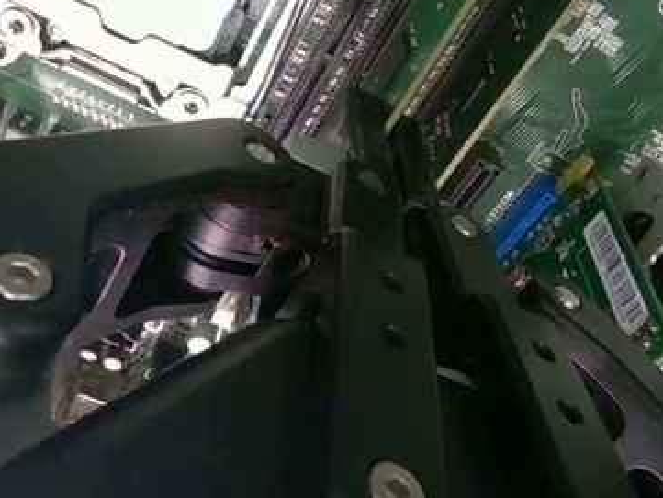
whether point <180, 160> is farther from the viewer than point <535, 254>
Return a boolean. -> false
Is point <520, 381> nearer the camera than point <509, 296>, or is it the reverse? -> point <520, 381>
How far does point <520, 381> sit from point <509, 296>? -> 26 mm
